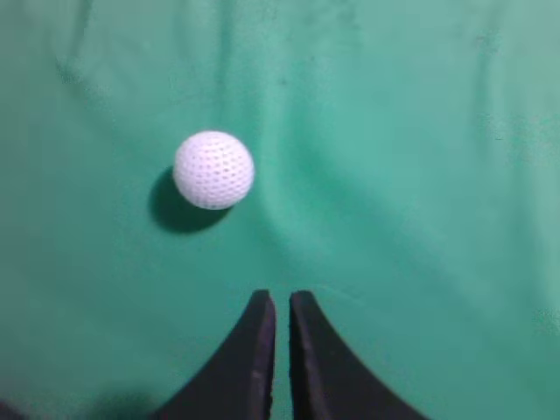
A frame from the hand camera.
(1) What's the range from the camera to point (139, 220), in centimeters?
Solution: 24.3 centimeters
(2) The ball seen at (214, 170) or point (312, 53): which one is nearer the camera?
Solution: the ball seen at (214, 170)
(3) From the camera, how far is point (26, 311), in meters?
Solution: 0.241 meters
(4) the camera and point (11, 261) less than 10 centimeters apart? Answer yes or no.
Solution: no
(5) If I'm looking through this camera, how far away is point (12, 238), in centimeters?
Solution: 24.5 centimeters
